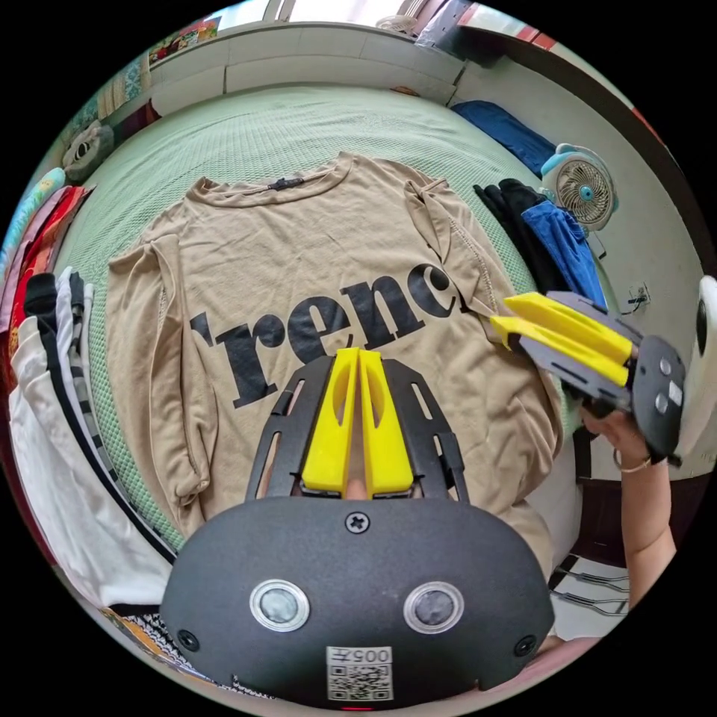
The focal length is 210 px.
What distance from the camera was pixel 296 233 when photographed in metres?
0.220

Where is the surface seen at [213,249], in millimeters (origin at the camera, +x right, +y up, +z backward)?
(-176, 136, -190)

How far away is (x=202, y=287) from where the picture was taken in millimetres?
181

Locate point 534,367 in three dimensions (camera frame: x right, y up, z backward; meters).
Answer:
(0.261, -0.006, -0.256)

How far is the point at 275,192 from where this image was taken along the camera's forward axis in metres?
0.215

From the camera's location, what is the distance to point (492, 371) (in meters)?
0.243

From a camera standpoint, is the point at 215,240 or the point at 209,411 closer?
the point at 209,411

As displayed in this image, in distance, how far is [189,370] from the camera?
0.534 feet

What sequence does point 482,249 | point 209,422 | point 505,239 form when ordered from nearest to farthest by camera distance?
point 209,422 < point 482,249 < point 505,239

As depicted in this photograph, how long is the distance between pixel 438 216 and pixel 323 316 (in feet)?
0.753

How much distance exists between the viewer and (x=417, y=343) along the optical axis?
23.1 cm

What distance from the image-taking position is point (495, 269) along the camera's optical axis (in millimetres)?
265

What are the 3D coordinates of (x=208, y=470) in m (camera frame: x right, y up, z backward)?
(-0.152, -0.106, -0.158)

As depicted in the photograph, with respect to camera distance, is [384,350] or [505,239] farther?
[505,239]

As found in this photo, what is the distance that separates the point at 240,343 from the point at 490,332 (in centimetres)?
29.8

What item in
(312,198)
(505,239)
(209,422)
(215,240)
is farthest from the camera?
(505,239)

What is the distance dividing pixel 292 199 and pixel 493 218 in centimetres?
37.4

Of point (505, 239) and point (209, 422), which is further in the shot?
point (505, 239)

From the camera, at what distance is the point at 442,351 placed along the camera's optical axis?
0.772ft

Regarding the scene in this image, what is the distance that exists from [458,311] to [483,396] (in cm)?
11.2

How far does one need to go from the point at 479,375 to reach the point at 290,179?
0.379 meters

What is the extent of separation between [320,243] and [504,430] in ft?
1.079

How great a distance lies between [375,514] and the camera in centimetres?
4.9
